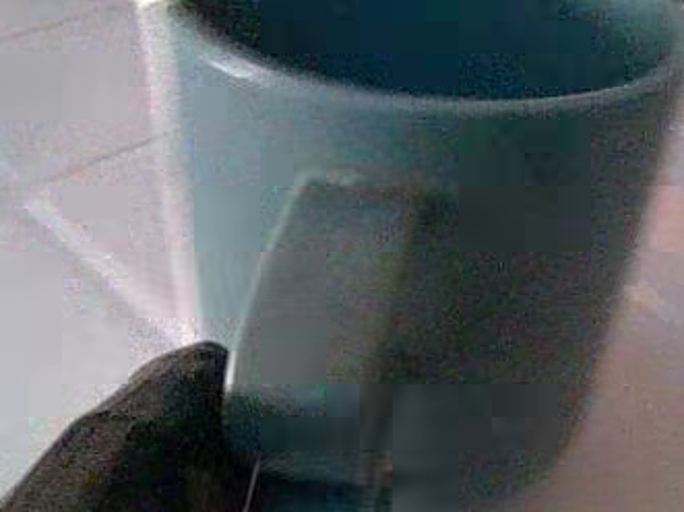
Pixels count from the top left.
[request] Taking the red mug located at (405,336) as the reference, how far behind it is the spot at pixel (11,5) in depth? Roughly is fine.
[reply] I can't answer that: there isn't a red mug in the photo.
[request] Tell me how far into the scene the blue mug located at (416,205) sits, measured from the camera. Roughly is fine.
[reply] Around 0.09 m.
[request] Could you tell me how far apart the spot at pixel (391,354) and the spot at pixel (94,440) really are? Roughly is fine.
[reply] 0.03 m
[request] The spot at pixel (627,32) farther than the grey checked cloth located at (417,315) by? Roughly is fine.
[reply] The camera can't see the grey checked cloth from here.
